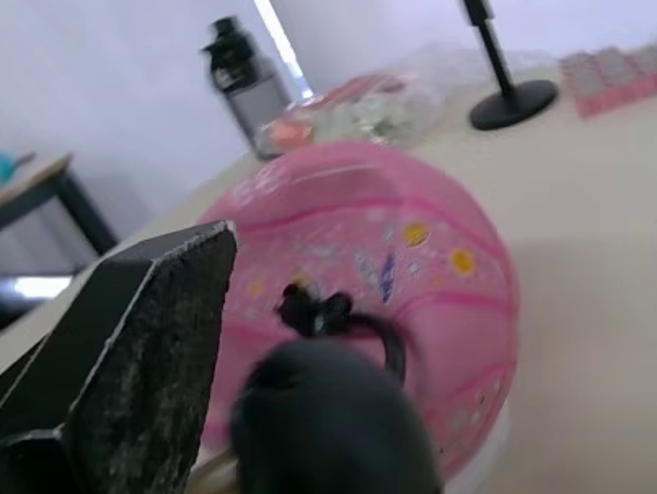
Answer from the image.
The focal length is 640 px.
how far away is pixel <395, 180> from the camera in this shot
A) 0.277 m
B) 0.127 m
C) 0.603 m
A
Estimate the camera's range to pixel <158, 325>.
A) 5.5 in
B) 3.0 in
B
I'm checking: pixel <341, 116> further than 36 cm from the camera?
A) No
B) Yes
B
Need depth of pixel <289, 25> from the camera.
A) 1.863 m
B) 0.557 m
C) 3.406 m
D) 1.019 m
D
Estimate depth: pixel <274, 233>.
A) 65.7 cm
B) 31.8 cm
B
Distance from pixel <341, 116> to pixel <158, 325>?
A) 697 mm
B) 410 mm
A
